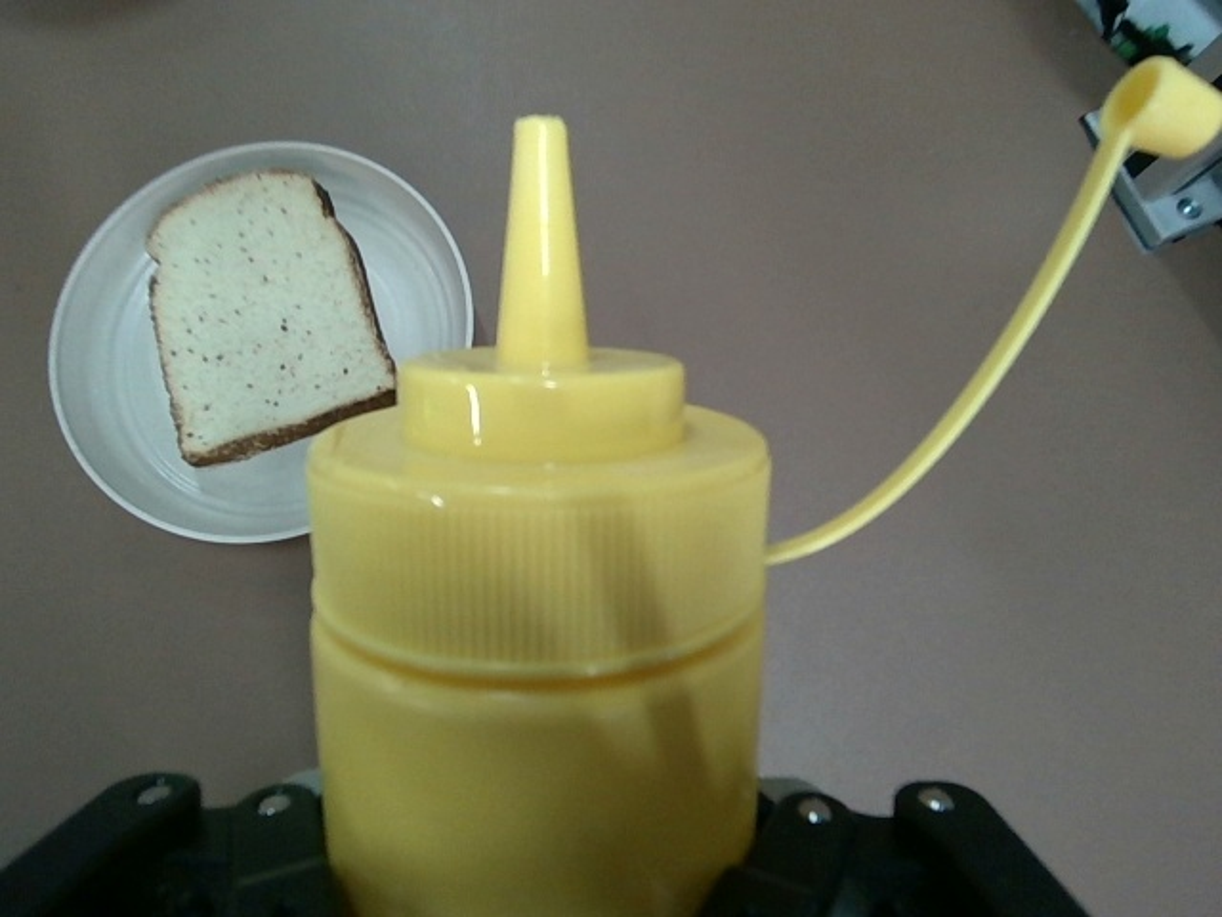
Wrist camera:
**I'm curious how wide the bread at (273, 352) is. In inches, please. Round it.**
around 4 inches

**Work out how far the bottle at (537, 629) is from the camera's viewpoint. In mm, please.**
around 75 millimeters

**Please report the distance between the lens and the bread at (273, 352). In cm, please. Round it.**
around 35 centimeters

